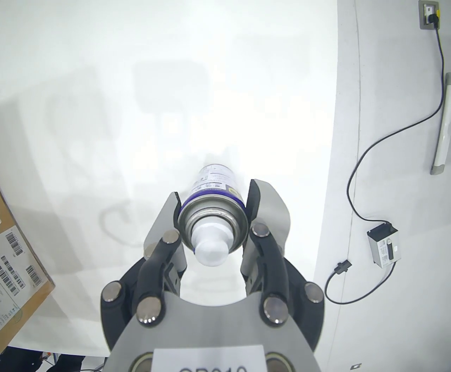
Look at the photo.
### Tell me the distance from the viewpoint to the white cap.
7.7 cm

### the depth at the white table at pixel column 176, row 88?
15.7 cm

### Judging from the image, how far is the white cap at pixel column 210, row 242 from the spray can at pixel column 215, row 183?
4.1 cm

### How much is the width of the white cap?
2.1 cm

